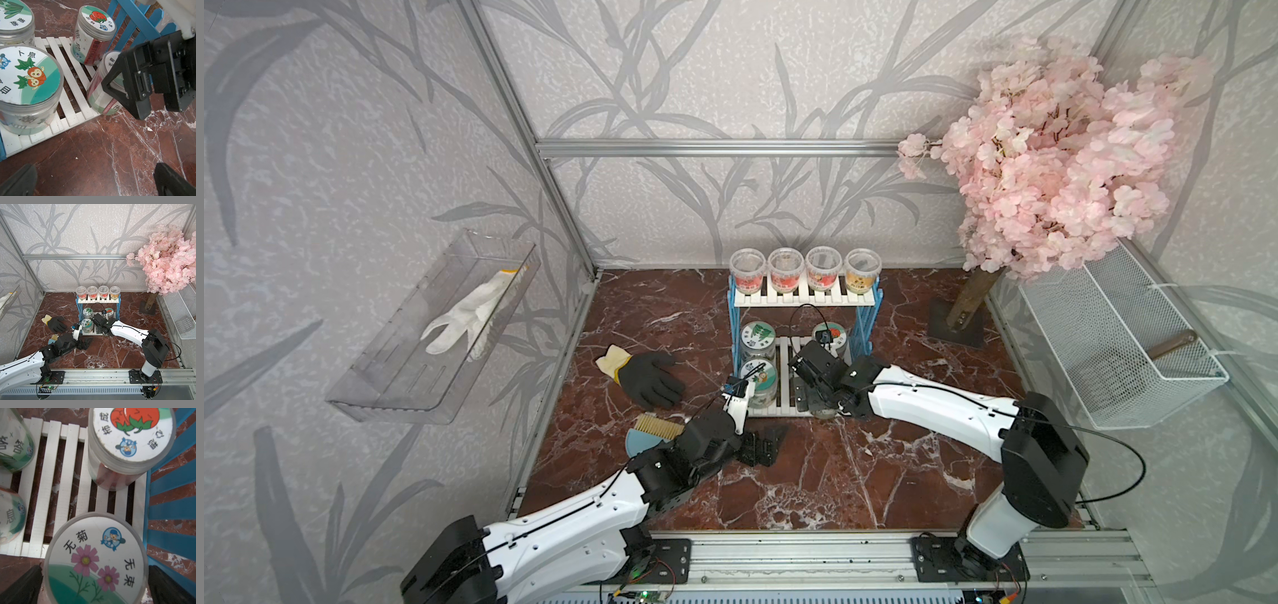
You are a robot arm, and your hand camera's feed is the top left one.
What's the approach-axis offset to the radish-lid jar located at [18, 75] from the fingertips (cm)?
6.6 cm.
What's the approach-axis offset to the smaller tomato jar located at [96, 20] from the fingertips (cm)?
22.7 cm.
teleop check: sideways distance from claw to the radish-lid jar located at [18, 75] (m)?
Left: 0.081 m.
